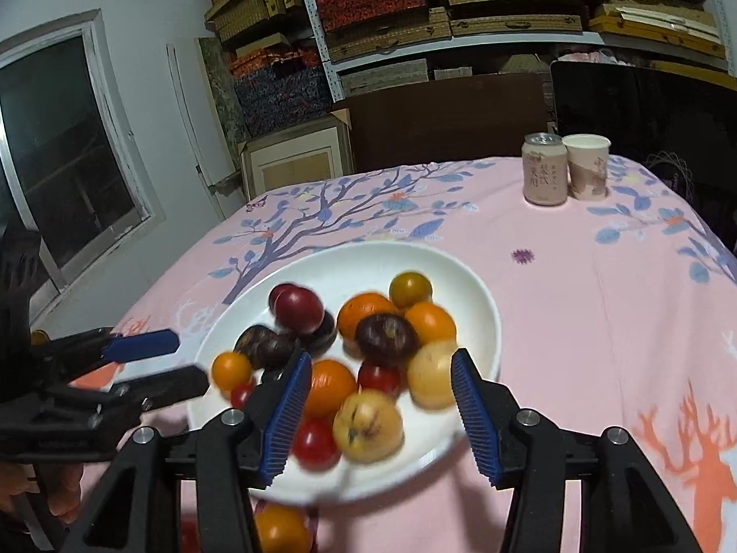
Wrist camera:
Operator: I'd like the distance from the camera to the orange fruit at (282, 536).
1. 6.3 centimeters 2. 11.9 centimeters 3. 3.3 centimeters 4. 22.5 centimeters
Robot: 2
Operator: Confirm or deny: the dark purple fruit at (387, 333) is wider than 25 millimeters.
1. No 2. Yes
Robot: 2
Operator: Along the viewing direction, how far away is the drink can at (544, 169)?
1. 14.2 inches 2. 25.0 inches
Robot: 1
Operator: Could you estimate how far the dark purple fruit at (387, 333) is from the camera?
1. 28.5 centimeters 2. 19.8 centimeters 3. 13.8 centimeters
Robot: 2
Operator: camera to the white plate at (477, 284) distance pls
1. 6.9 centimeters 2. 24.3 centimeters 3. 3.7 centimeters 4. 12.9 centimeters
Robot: 2
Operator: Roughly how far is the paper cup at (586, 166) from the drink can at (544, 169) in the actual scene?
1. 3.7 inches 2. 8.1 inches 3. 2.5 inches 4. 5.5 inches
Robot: 3
